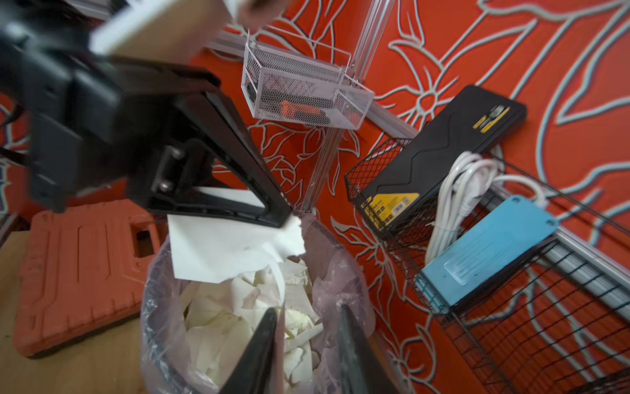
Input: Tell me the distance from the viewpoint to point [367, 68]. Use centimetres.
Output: 56.4 centimetres.
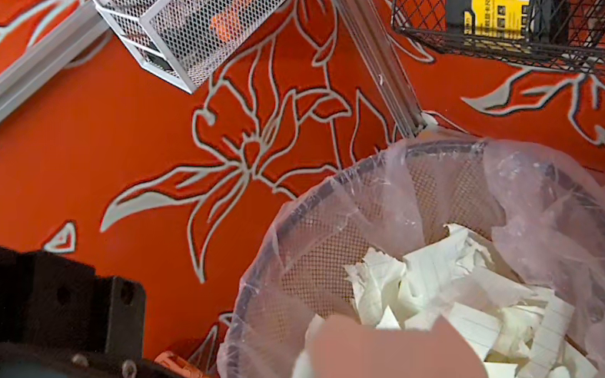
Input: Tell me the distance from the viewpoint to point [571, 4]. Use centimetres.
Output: 35.1 centimetres.
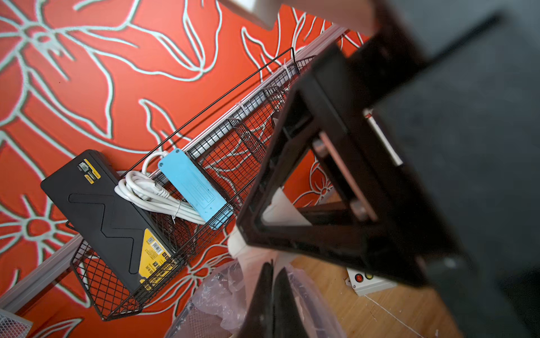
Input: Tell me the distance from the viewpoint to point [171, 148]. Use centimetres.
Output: 41.3 centimetres.
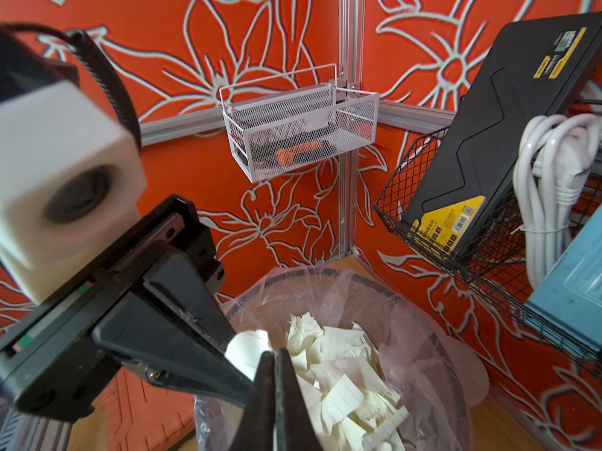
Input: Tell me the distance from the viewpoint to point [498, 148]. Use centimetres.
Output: 28.4 centimetres.
